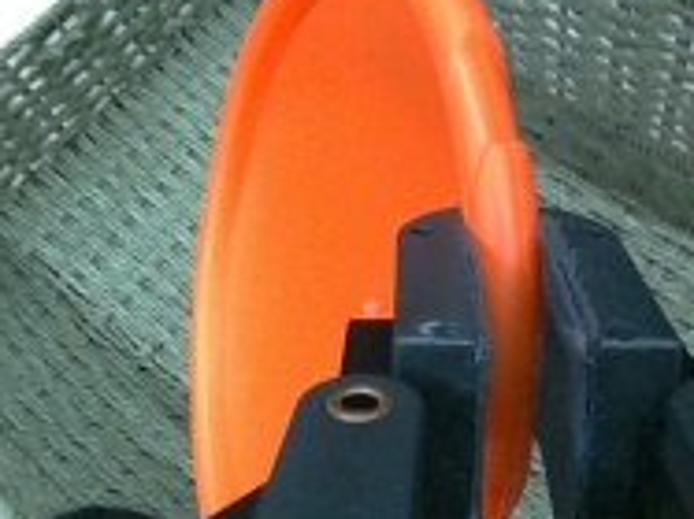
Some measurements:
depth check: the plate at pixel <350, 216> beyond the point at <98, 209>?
no
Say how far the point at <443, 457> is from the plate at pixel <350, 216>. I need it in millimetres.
about 127 mm
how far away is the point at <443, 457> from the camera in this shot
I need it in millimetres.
about 77 mm
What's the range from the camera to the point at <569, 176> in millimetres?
about 335 mm
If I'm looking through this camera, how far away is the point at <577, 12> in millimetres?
about 295 mm
